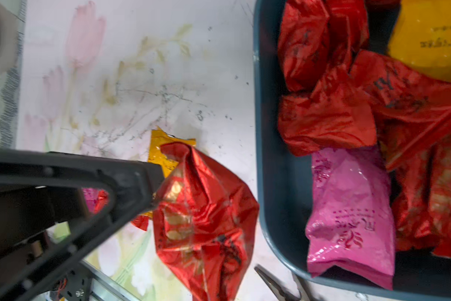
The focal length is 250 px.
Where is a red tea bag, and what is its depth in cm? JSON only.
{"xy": [205, 215], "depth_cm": 9.2}
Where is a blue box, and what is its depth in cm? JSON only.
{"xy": [430, 280], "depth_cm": 16.7}
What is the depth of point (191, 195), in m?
0.09
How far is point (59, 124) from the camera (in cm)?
49.4
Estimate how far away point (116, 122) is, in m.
0.40
